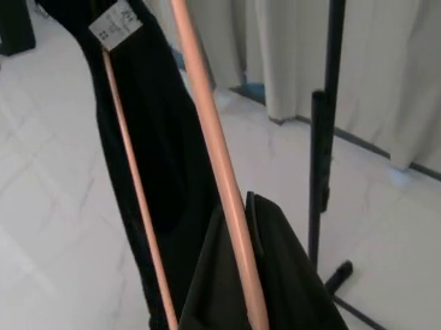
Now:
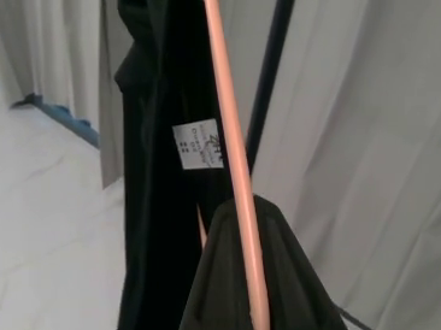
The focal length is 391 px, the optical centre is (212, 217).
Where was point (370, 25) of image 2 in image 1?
out of view
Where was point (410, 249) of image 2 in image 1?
out of view
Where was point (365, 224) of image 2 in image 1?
out of view
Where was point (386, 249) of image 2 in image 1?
out of view
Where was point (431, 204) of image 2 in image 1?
out of view
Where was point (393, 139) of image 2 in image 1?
out of view
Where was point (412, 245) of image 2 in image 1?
out of view
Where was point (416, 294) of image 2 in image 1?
out of view
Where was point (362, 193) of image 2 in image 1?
out of view
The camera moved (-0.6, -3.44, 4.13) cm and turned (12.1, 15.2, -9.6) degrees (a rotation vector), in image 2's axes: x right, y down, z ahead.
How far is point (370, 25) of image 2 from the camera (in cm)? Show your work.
Match in image 1: out of view, so can't triangulate
Depth: about 104.5 cm
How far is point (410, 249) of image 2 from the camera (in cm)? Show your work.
Match in image 1: out of view, so can't triangulate
Depth: about 124.4 cm
